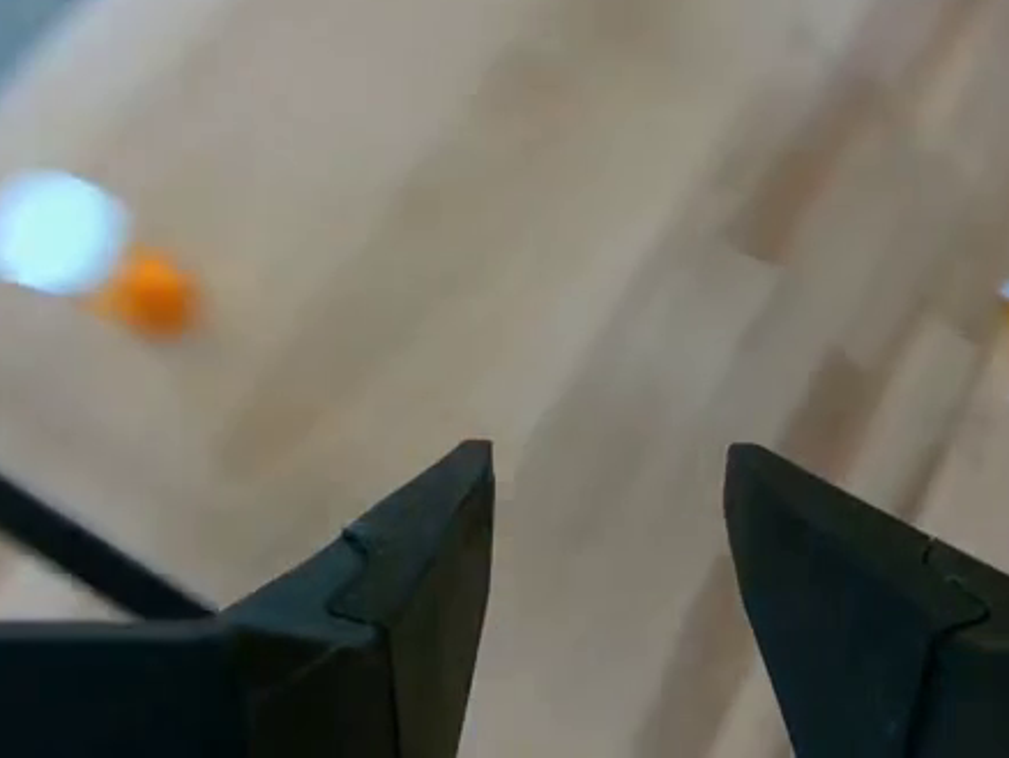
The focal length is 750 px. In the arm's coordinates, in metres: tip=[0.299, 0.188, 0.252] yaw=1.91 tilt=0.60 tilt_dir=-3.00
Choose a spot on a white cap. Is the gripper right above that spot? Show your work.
White cap: pixel (51, 247)
Going straight down, the gripper lands at: (505, 515)
Error right in the image ≈ -0.122 m
Error up in the image ≈ 0.058 m
Image right, in the arm's axes = (cos(yaw), sin(yaw)) = (cos(1.91), sin(1.91)) = (-0.333, 0.943)
Image up, in the arm's axes = (-sin(yaw), cos(yaw)) = (-0.943, -0.333)
Move = error right · image right + error up · image up = -0.122 · (-0.333, 0.943) + 0.058 · (-0.943, -0.333) = (-0.014, -0.134) m
Goal = tip + move = (0.299, 0.188) + (-0.014, -0.134) = (0.285, 0.054) m
Length of the move = √((-0.014)² + (-0.134)²) = 0.135 m
Lined up (within 0.02 m)? 0.135 ≥ 0.02, so no
